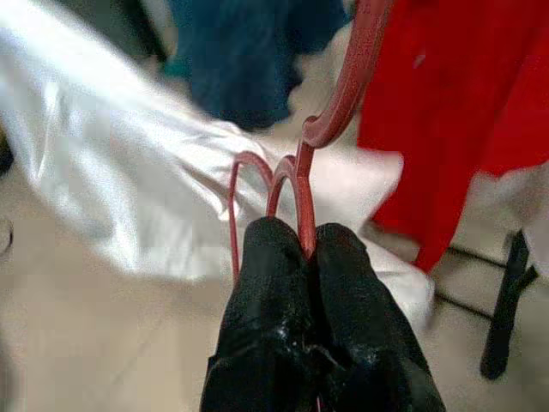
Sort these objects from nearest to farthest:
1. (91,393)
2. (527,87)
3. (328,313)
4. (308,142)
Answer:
(328,313) < (308,142) < (527,87) < (91,393)

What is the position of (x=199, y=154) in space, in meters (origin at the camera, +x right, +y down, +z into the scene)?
(-0.049, -0.030, 0.226)

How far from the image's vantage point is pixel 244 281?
0.068 metres

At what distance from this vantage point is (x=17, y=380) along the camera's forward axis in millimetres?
870

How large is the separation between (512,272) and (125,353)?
959 mm

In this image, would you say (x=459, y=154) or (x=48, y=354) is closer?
(x=459, y=154)

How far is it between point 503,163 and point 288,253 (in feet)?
1.238

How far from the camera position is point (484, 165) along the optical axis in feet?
1.227

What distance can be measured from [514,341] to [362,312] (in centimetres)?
87.2

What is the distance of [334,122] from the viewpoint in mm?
75

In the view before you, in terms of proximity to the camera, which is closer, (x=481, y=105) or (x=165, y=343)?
(x=481, y=105)

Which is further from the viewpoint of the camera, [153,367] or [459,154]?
[153,367]

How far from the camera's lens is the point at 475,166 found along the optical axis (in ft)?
1.297

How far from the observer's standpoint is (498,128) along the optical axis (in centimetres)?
34.3

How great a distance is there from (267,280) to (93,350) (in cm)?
99.8

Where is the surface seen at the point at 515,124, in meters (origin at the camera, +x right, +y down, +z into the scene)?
(0.235, -0.074, 0.331)

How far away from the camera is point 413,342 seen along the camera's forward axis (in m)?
0.062

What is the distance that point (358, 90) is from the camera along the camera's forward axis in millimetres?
66

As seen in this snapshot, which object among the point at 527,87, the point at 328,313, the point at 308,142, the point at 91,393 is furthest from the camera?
the point at 91,393

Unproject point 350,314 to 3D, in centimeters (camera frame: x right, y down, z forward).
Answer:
(1.4, 2.0, 6.2)

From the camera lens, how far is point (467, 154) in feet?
1.317

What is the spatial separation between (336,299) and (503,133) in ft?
1.189
